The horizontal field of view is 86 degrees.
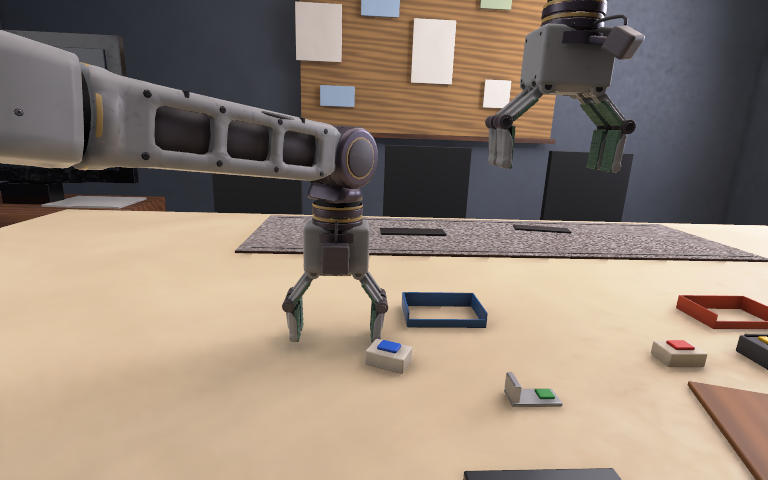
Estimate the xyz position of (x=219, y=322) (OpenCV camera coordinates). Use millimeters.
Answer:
(-241, 121, 610)

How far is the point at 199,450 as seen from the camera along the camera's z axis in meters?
0.370

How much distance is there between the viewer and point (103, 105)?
0.281 m

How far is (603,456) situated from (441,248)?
661 mm

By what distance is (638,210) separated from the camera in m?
3.932

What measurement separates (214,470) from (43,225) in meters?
1.115

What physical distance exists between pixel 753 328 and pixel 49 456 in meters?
0.916

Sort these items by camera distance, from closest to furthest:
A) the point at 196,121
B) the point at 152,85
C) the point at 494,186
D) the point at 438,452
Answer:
the point at 152,85 < the point at 196,121 < the point at 438,452 < the point at 494,186

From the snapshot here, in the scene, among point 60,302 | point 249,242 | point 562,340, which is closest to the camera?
point 562,340

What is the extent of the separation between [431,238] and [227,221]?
612 mm

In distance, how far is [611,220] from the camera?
2.362m

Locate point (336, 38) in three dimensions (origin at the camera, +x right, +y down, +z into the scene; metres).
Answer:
(-0.377, -1.598, 3.296)

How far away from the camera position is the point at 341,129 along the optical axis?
0.475m

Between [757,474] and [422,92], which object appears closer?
[757,474]

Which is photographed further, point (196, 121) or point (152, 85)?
point (196, 121)

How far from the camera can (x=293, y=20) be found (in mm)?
3338

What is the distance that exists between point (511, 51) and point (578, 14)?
339.9cm

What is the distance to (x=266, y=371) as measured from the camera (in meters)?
0.493

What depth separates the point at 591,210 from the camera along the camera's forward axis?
92.09 inches

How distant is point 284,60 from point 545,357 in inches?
135.81

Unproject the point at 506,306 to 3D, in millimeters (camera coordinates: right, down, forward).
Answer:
(208, 113, 705)

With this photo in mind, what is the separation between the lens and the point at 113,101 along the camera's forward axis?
11.24 inches

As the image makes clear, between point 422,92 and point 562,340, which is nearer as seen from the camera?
point 562,340
